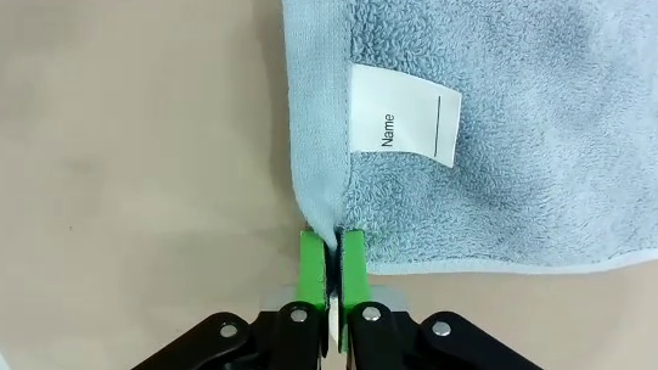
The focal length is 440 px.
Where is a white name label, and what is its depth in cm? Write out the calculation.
Position in the image: (404, 116)
Edges: (350, 107), (459, 124)
Apparent size = sqrt((459 - 350)^2 + (124 - 107)^2) = 110 px
Actual size ≈ 3.6 cm
Distance from the camera = focal length * actual size / apparent size = 440 * 3.6 / 110 = 14.4 cm
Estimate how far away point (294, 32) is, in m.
0.12
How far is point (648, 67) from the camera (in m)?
0.13
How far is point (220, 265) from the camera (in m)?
0.16
